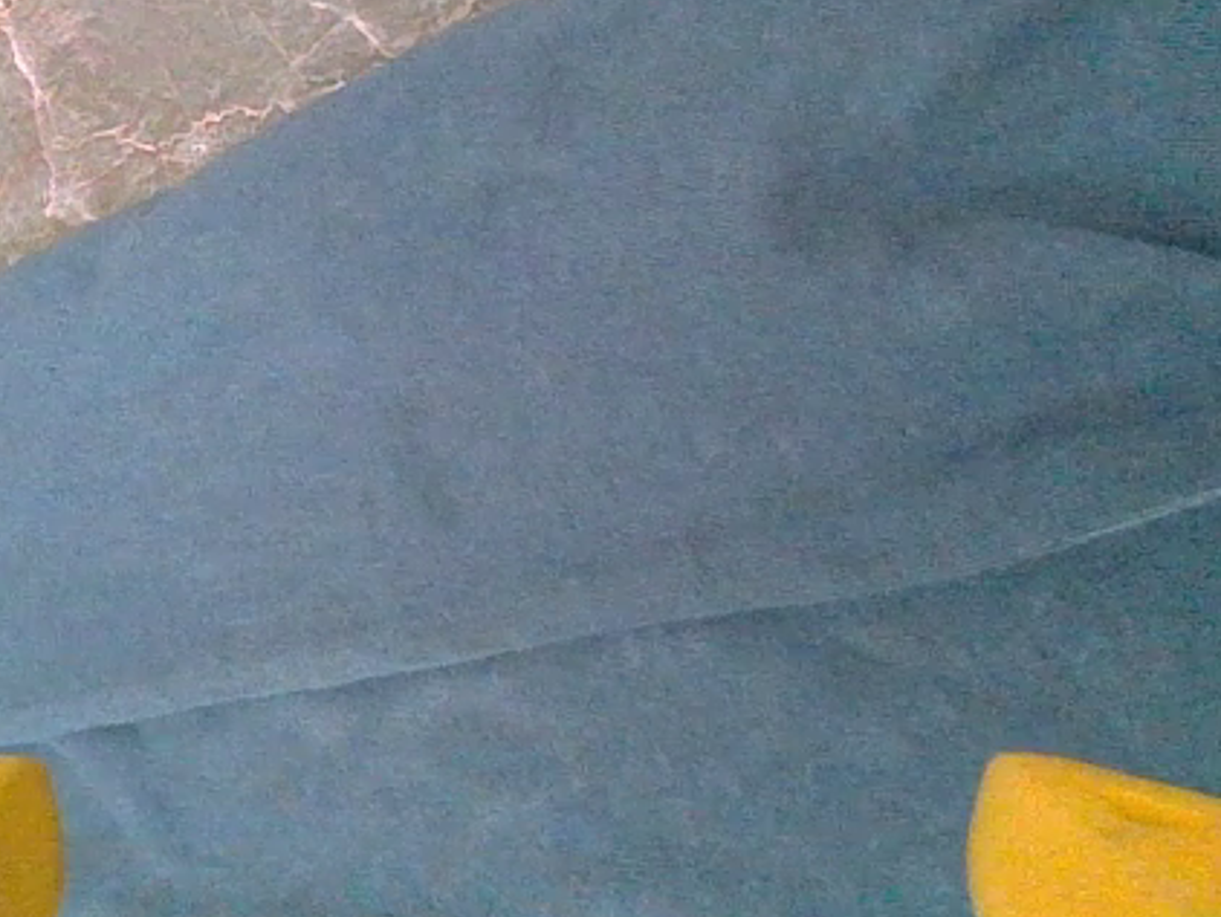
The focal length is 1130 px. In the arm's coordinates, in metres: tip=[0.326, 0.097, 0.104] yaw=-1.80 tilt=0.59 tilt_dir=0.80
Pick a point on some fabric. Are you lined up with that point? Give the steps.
Fabric: pixel (519, 536)
Spot straight below the gripper: (796, 548)
Error right in the image ≈ -0.044 m
Error up in the image ≈ -0.004 m
Image right, in the arm's axes = (cos(yaw), sin(yaw)) = (cos(-1.80), sin(-1.80)) = (-0.227, -0.974)
Image up, in the arm's axes = (-sin(yaw), cos(yaw)) = (0.974, -0.227)
Move = error right · image right + error up · image up = -0.044 · (-0.227, -0.974) + (-0.004) · (0.974, -0.227) = (0.006, 0.044) m
Target = tip + move = (0.326, 0.097) + (0.006, 0.044) = (0.332, 0.141) m
Distance to move = √(0.006² + 0.044²) = 0.044 m
Lined up (within 0.02 m)? 0.044 ≥ 0.02, so no
